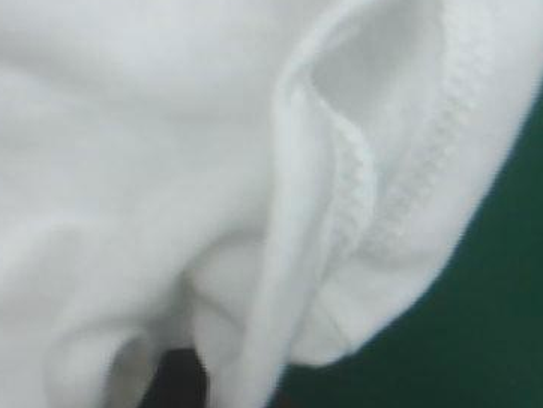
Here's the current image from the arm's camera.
What depth does the camera see the point at (516, 258) at in centimetres?
14.6

Distance, the point at (447, 308) to the point at (471, 297) in centimetres?
0.5

the depth at the point at (372, 399) in centimetres?
15.0

Find the distance between the point at (438, 399) and the point at (201, 407). (in centimetres)
7.1

Depth comparison between the point at (201, 407) and the point at (431, 398): which is farther?
point at (431, 398)

Is the point at (471, 297) at less than 6.7 cm from the camera?
No

